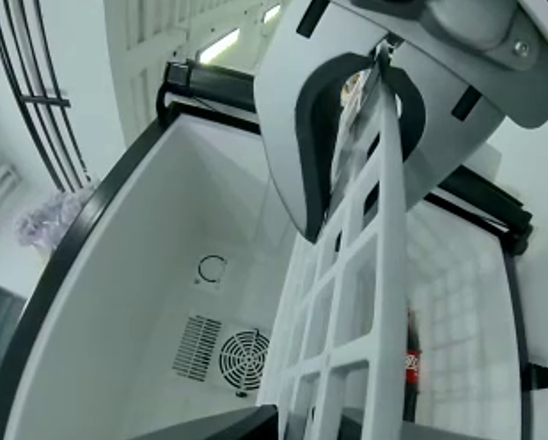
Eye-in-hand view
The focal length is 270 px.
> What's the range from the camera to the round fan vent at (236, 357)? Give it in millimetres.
The camera is 331 mm from the round fan vent at (236, 357).
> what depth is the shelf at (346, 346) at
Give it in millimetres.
About 69 mm from the camera.
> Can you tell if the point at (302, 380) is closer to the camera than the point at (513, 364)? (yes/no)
yes
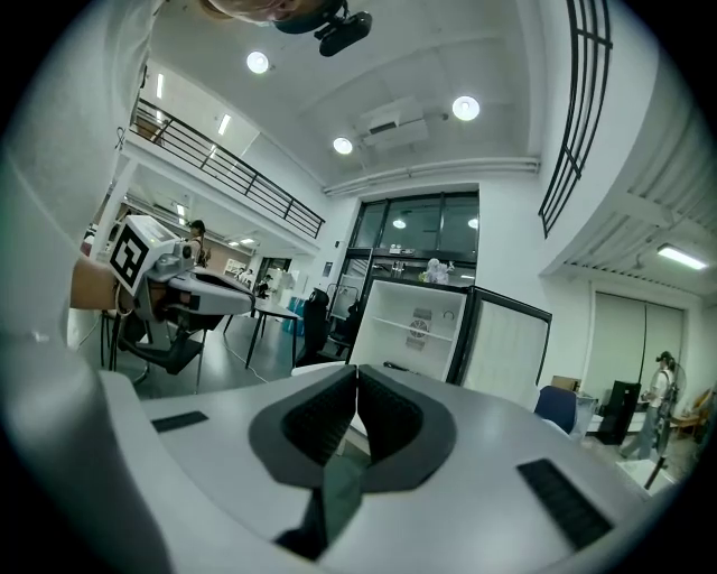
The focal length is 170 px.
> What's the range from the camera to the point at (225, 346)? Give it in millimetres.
The camera is 1942 mm from the point at (225, 346).
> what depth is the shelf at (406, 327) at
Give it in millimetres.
About 774 mm from the camera.
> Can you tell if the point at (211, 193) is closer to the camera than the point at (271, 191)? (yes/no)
yes
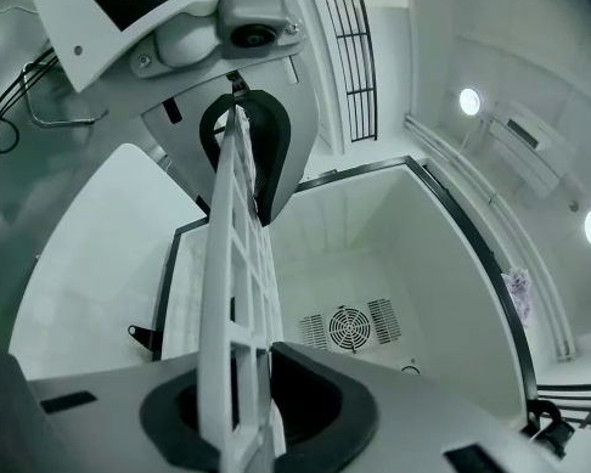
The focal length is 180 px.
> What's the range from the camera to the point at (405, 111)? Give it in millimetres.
The camera is 4246 mm from the point at (405, 111).
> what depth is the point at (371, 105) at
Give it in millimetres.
About 3994 mm from the camera.
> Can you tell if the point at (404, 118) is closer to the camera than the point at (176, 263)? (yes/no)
no
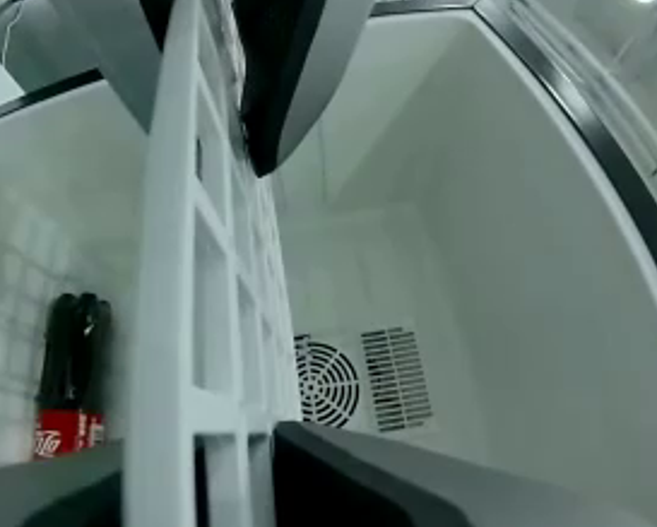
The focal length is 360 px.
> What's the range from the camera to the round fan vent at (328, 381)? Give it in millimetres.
The camera is 307 mm from the round fan vent at (328, 381).
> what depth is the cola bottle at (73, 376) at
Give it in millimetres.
About 263 mm from the camera.
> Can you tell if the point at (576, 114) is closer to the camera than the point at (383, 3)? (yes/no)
yes
